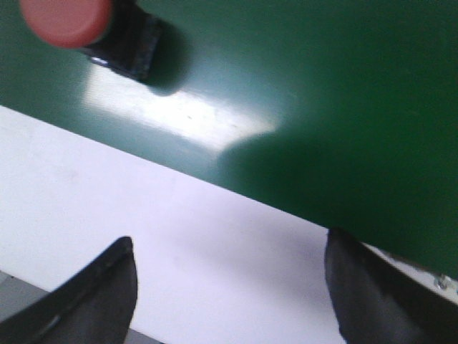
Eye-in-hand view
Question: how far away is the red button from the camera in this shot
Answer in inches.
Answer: Around 4.2 in

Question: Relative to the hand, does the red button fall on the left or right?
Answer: Left

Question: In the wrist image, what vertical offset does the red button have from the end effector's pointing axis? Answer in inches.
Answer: Up 2.9 in

